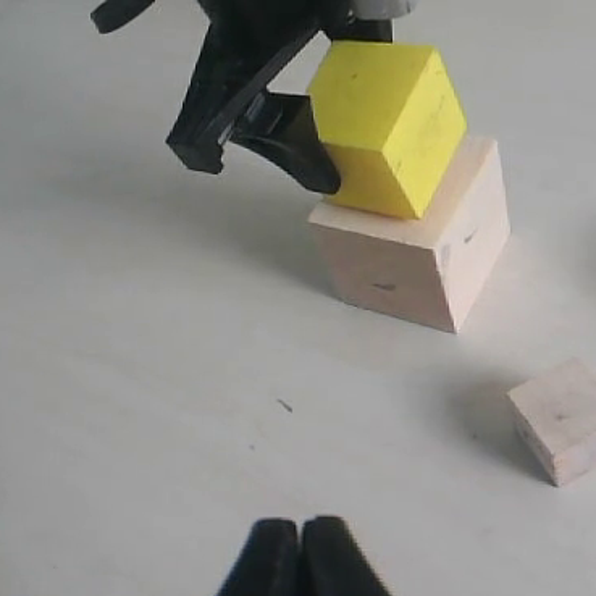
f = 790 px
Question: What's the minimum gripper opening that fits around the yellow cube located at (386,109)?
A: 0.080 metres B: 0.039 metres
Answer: A

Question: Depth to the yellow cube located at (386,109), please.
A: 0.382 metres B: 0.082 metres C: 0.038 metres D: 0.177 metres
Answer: A

